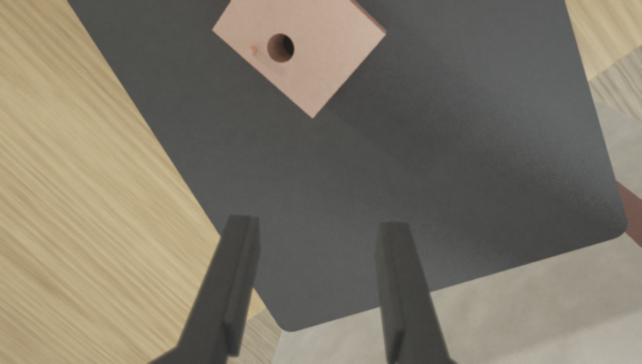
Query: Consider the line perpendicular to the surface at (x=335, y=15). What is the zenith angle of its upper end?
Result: ~0 degrees.
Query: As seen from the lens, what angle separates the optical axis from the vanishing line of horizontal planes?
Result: ~65 degrees.
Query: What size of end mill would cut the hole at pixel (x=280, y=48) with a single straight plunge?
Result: ~2 centimeters.
